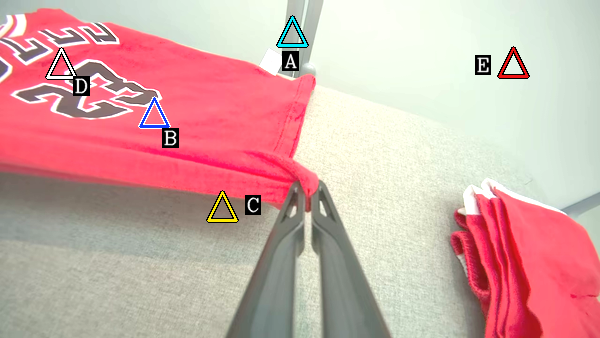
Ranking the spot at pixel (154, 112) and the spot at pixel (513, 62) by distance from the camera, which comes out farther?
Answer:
the spot at pixel (513, 62)
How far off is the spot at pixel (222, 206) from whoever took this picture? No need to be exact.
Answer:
8in
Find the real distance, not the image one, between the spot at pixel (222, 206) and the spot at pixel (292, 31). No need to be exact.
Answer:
20in
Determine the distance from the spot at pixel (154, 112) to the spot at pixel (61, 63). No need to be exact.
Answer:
4in
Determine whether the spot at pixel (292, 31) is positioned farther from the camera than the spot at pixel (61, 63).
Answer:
yes
